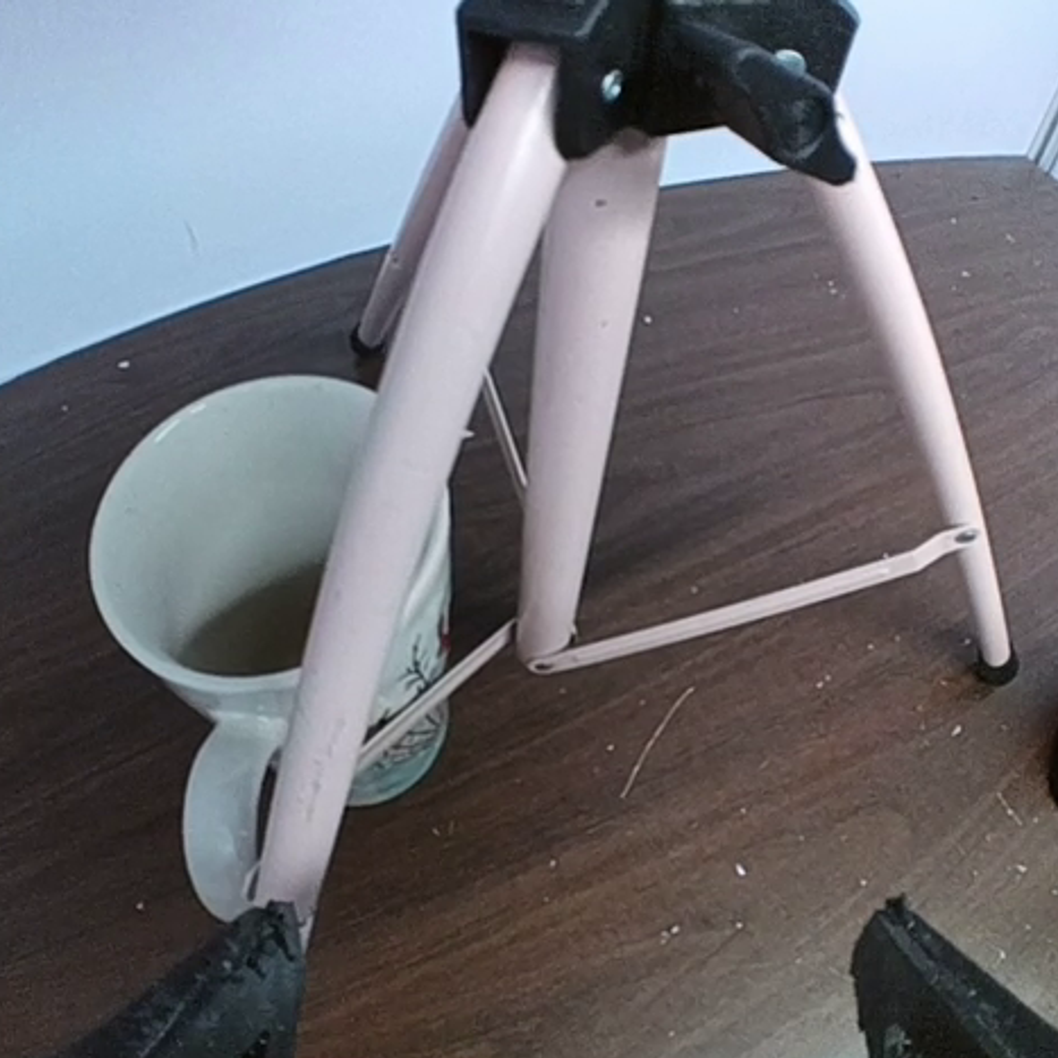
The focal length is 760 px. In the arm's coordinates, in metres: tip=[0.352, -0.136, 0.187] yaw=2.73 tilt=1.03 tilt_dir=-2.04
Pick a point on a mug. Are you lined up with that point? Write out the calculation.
Mug: at (216, 519)
Where the gripper would land, going straight down: (542, 994)
Offset right in the image ≈ -0.105 m
Offset up in the image ≈ 0.122 m
Image right, in the arm's axes = (cos(yaw), sin(yaw)) = (cos(2.73), sin(2.73)) = (-0.916, 0.400)
Image up, in the arm's axes = (-sin(yaw), cos(yaw)) = (-0.400, -0.916)
Move = offset right * image right + offset up * image up = -0.105 * (-0.916, 0.400) + 0.122 * (-0.400, -0.916) = (0.047, -0.154) m
Goal = tip + move = (0.352, -0.136) + (0.047, -0.154) = (0.399, -0.290) m
Length of the move = sqrt(0.047^2 + (-0.154)^2) = 0.161 m
Lined up (within 0.02 m)? 0.161 >= 0.02, so no
